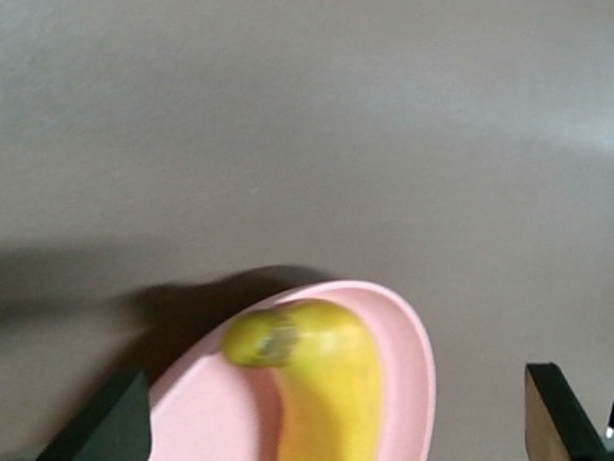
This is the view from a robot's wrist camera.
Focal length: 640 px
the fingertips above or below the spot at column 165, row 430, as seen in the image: above
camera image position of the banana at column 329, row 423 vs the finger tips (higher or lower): lower
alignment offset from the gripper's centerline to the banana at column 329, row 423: left: 0.007 m, down: 0.050 m
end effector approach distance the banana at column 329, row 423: 0.064 m
